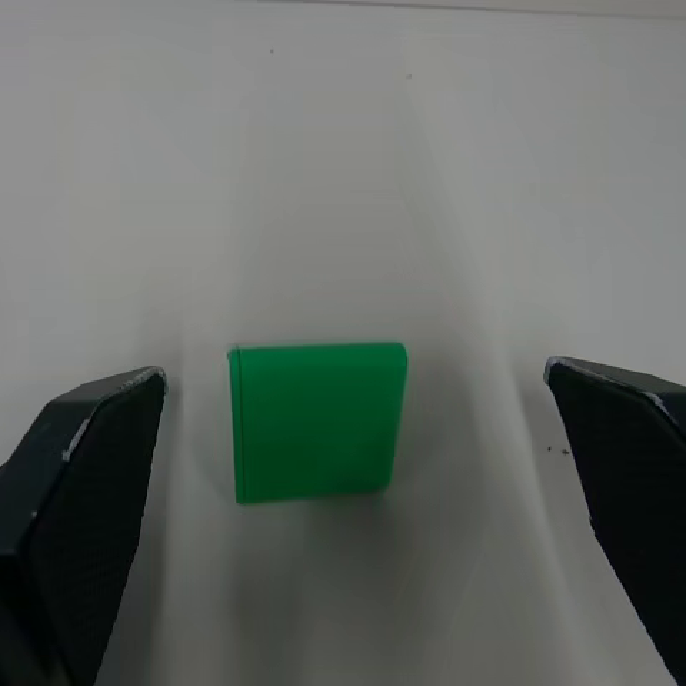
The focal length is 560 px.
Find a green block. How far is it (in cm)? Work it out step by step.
Pixel: (317, 419)
Opposite edges: (233, 426), (401, 417)
Size in pixels = sqrt((401 - 233)**2 + (426 - 417)**2) = 168 px
Real size ~ 3.1 cm
Depth = focal length * real size / size in pixels = 560 * 3.1 / 168 = 10.3 cm
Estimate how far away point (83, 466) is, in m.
0.07
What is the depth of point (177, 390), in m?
0.12
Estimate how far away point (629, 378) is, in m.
0.08
